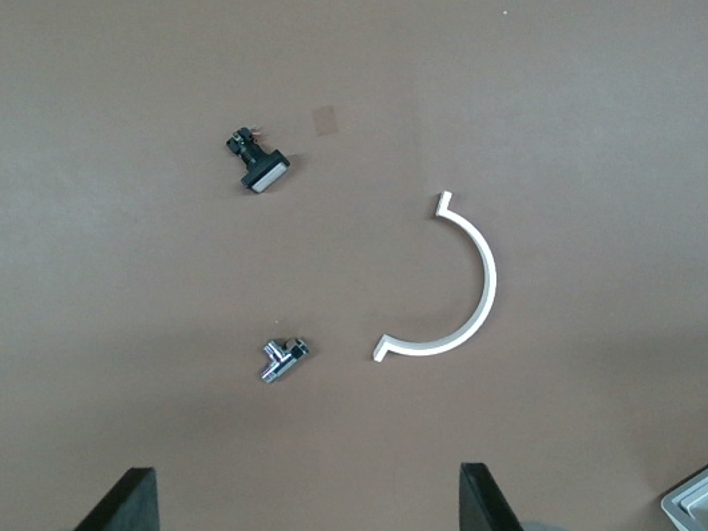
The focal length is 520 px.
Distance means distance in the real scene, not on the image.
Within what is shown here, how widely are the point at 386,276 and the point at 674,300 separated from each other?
1.025 feet

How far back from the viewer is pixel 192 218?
0.563 m

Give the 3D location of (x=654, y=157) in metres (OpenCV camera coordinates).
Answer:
(0.315, -0.113, 0.547)

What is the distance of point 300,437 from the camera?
0.583m

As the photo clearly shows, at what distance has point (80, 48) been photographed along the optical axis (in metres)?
0.549

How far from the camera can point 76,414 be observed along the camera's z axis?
584 mm

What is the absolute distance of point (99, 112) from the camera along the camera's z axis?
55.5cm

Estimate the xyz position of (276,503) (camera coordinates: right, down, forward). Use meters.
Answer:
(-0.091, 0.279, 0.591)

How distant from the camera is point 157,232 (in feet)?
1.855

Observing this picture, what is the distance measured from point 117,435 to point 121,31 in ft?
1.476

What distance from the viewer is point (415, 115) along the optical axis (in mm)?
549

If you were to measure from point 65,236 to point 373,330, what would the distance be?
0.359 metres

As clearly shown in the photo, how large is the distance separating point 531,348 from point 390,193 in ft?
0.754

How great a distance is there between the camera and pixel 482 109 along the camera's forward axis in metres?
0.547

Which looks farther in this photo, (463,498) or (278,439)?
(278,439)

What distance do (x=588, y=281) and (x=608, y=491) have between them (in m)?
0.245

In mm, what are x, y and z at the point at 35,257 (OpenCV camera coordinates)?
(-359, -9, 570)

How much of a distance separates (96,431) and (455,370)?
1.380 feet

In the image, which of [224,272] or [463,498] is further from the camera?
[224,272]

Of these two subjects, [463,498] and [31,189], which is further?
[31,189]

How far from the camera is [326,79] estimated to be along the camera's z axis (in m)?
0.547
